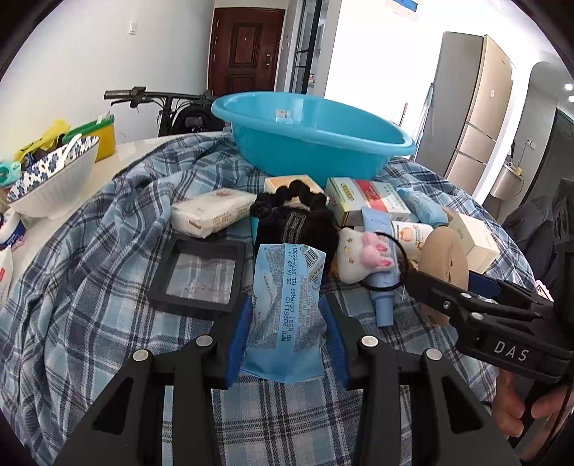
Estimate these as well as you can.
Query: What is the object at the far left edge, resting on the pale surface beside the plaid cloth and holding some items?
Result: It is a white bowl with a dark pattern.
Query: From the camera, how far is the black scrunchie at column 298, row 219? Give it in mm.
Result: 165 mm
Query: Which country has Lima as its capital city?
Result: Lima is the capital of Peru.
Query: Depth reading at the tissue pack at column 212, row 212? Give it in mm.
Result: 173 mm
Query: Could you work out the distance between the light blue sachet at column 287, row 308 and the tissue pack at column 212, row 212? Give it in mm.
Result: 113 mm
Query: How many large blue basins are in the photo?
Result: There is one large blue basin.
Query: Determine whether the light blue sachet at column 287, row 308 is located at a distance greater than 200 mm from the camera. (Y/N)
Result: N
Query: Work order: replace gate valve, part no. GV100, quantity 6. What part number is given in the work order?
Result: GV100
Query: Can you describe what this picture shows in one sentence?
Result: A gripper with dark fingers reaches toward a light blue packet among small items on a plaid cloth, with a large blue basin behind them and a door in the background.
